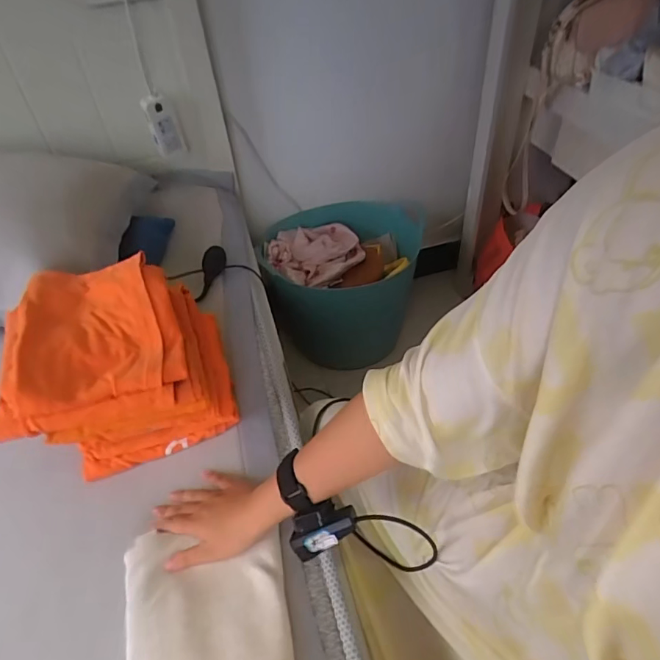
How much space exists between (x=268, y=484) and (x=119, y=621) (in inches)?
8.95

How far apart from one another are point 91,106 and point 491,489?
0.948 meters

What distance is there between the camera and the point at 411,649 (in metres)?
0.540

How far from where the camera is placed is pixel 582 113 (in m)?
1.057

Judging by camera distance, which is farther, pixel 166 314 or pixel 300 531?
pixel 166 314

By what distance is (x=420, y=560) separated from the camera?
1.825ft

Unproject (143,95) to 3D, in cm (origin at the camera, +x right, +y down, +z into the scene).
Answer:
(-33.5, -42.2, 87.0)

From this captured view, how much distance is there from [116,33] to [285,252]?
0.555 metres

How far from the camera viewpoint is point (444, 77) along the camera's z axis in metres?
1.165

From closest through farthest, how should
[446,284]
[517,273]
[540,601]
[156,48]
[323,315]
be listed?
[517,273] → [540,601] → [156,48] → [323,315] → [446,284]

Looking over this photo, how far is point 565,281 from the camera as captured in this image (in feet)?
0.914

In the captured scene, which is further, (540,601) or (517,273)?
(540,601)

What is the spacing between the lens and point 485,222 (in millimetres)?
1506

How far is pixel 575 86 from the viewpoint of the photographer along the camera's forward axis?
1008 mm

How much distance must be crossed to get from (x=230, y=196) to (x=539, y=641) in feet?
3.005

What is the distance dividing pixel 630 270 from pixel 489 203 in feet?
4.212

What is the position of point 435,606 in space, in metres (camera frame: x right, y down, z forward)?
(0.116, 0.305, 0.523)

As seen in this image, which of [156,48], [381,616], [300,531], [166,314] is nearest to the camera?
[300,531]

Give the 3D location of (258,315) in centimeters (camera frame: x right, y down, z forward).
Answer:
(-12.5, -2.5, 83.7)

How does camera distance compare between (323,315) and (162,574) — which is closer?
(162,574)

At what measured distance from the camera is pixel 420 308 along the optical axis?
133.7cm

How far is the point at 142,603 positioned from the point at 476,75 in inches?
54.25

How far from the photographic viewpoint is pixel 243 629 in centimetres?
47.2
